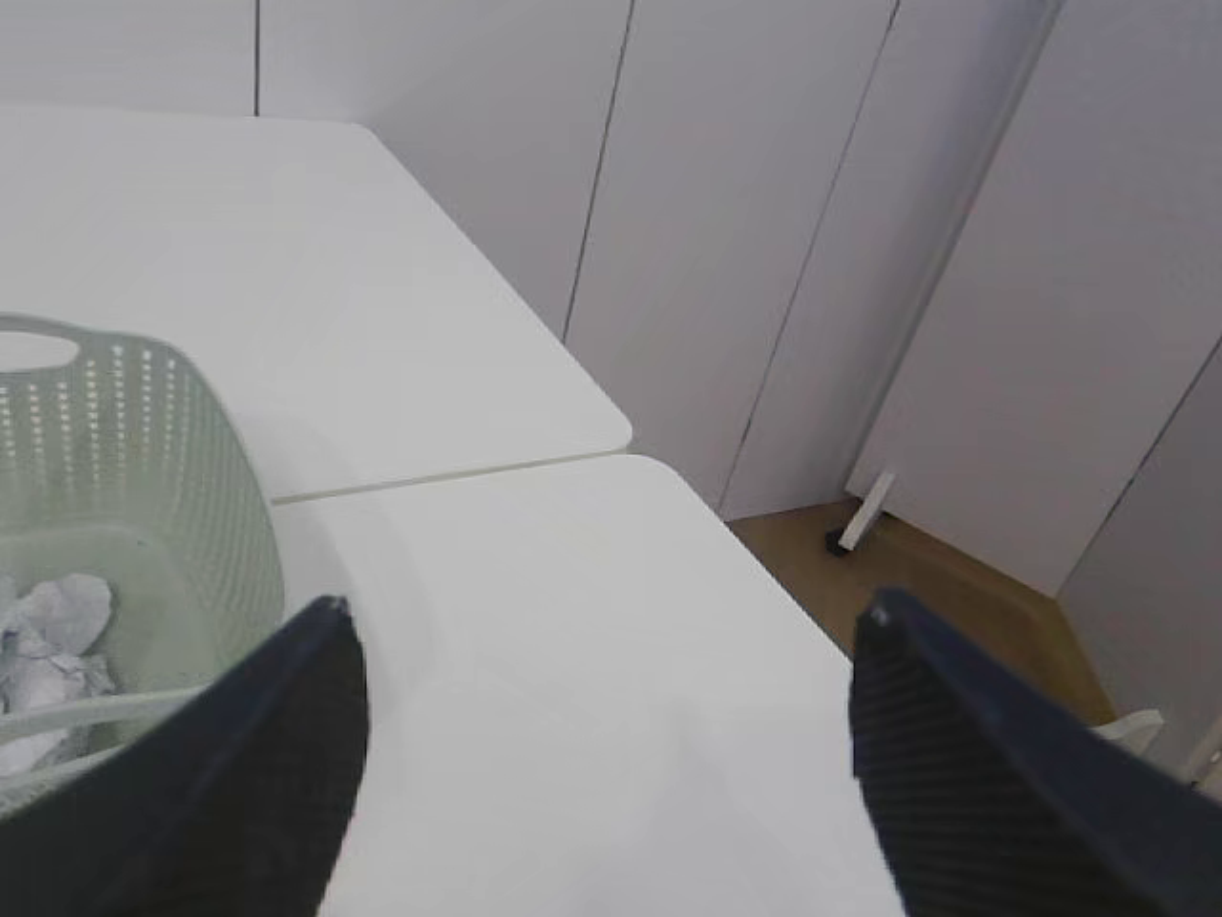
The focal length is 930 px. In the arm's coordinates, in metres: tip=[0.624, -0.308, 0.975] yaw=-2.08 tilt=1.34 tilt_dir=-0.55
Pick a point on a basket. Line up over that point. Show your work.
Basket: pixel (128, 488)
Where the gripper would land: below the picture
Offset right in the picture: about -0.173 m
Offset up in the picture: about 0.245 m
Picture right, in the arm's axes = (cos(yaw), sin(yaw)) = (cos(-2.08), sin(-2.08)) = (-0.487, -0.873)
Picture up, in the arm's axes = (-sin(yaw), cos(yaw)) = (0.873, -0.487)
Move = offset right * picture right + offset up * picture up = -0.173 * (-0.487, -0.873) + 0.245 * (0.873, -0.487) = (0.298, 0.032) m
New position = tip + move = (0.624, -0.308) + (0.298, 0.032) = (0.922, -0.276) m
Distance to move = sqrt(0.298^2 + 0.032^2) = 0.300 m
Lined up before moving (within 0.02 m)? 0.300 >= 0.02, so no
